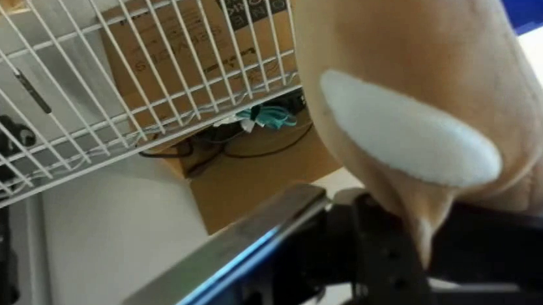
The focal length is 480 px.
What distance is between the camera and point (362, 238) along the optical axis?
0.099 metres

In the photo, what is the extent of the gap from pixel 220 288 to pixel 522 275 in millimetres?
56

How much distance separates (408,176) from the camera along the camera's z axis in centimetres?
11.5

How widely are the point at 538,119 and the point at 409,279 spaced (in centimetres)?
5.4

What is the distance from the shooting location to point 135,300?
0.291 ft

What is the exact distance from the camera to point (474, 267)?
11.1 cm

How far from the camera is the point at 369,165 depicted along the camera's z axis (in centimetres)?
11.9

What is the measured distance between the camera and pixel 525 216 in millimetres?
113

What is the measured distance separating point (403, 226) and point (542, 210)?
42mm

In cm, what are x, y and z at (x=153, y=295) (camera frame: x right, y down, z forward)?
(-2.1, 2.6, 9.0)

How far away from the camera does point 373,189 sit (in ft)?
0.394

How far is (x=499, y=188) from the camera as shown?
11.2 centimetres

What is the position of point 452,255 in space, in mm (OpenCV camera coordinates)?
(44, 25, 114)

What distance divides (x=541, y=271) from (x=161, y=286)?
0.234 ft

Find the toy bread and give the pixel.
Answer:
[424,15]
